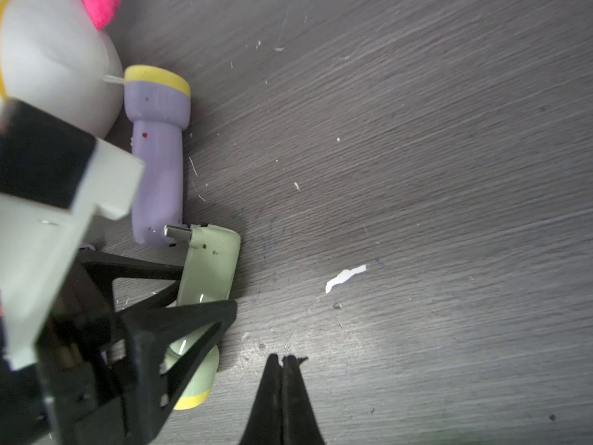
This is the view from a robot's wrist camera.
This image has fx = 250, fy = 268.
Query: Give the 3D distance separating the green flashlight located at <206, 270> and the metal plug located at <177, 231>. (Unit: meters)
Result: 0.033
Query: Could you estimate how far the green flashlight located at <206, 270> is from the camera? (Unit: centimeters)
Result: 17.2
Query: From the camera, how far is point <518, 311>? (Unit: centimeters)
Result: 15.2
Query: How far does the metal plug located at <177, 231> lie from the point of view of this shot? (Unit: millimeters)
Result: 172
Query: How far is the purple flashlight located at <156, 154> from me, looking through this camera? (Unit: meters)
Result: 0.178
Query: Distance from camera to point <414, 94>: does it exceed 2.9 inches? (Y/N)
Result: Y
